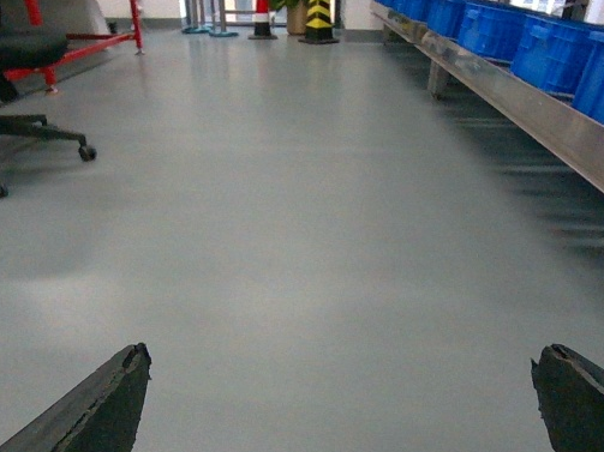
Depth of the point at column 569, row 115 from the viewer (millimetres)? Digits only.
1058
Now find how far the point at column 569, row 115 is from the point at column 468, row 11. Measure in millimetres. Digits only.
867
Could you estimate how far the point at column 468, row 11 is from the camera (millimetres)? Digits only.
1750
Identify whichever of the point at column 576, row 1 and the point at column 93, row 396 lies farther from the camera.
point at column 576, row 1
